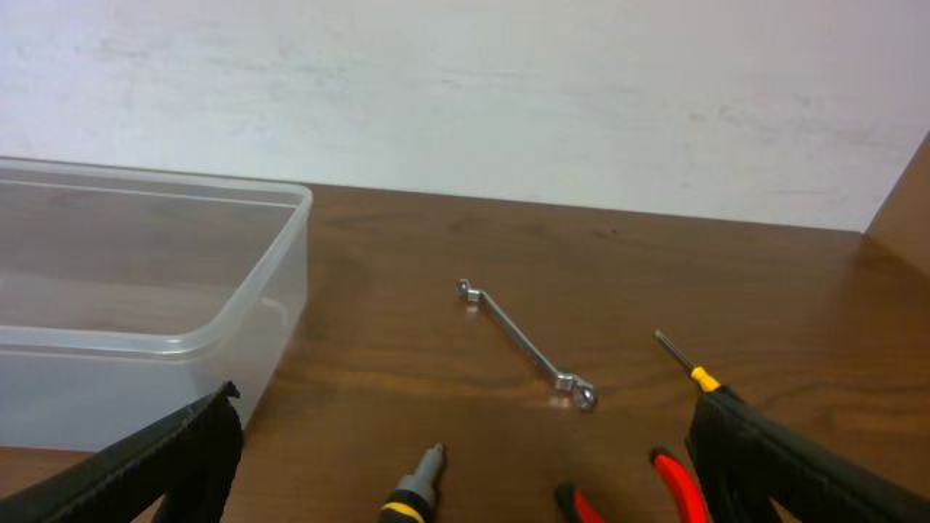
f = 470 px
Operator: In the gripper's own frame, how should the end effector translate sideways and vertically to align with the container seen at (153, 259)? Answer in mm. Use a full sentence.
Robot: The alignment correction needed for the container seen at (153, 259) in the gripper's frame is 248 mm to the left and 85 mm down.
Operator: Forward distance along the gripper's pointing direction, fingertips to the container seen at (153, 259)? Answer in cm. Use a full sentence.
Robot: The gripper's remaining advance to be level with the container seen at (153, 259) is 26.8 cm.
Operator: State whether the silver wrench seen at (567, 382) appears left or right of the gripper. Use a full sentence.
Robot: To line up with the silver wrench seen at (567, 382), the gripper must shift right.
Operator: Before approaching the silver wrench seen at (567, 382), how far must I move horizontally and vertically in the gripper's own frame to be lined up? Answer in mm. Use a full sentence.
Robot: In the gripper frame, pointing the fingers straight at the silver wrench seen at (567, 382) calls for a shift of 75 mm to the right and 150 mm down.
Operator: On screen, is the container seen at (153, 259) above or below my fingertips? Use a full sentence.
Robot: The container seen at (153, 259) appears above the fingertips in the camera image.
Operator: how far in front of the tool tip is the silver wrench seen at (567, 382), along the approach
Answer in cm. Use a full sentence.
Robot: Moving straight along its axis, the tool tip reaches the level of the silver wrench seen at (567, 382) after 20.0 cm.
